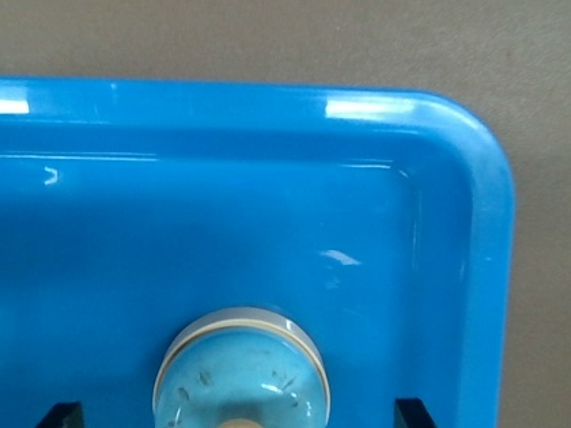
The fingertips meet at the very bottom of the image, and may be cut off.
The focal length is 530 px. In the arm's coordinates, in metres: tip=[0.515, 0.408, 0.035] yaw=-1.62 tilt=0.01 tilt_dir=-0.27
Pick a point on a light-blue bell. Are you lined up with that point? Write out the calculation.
Light-blue bell: pixel (241, 402)
Where the gripper would land: (239, 408)
Offset right in the image: about 0.001 m
Offset up in the image: about 0.001 m
Image right, in the arm's axes = (cos(yaw), sin(yaw)) = (cos(-1.62), sin(-1.62)) = (-0.049, -0.999)
Image up, in the arm's axes = (-sin(yaw), cos(yaw)) = (0.999, -0.049)
Move = offset right * image right + offset up * image up = 0.001 * (-0.049, -0.999) + 0.001 * (0.999, -0.049) = (0.001, -0.001) m
Goal = tip + move = (0.515, 0.408) + (0.001, -0.001) = (0.516, 0.407) m
Length of the move = sqrt(0.001^2 + (-0.001)^2) = 0.001 m
Lined up (within 0.02 m)? 0.001 < 0.02, so yes
